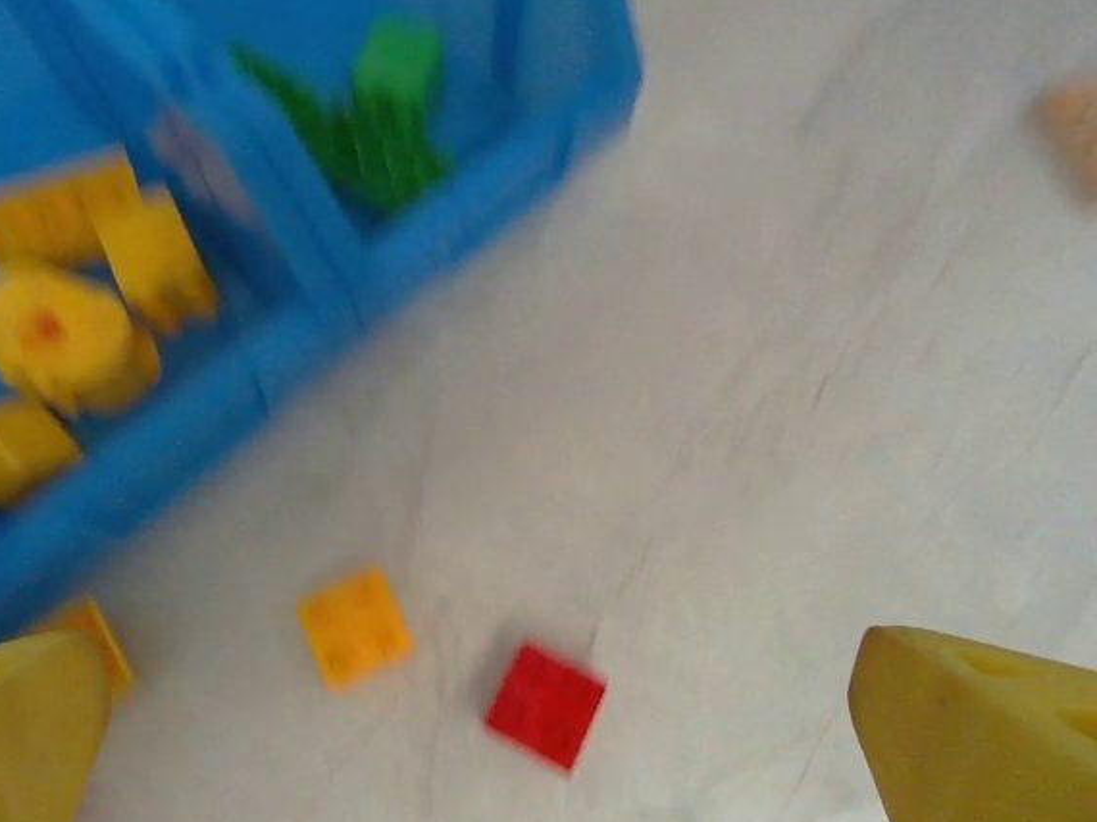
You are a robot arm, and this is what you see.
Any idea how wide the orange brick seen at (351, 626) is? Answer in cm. 3.3 centimetres
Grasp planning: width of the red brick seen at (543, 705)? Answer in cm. 3.1 centimetres
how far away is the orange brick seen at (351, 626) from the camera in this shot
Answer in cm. 25.5 centimetres
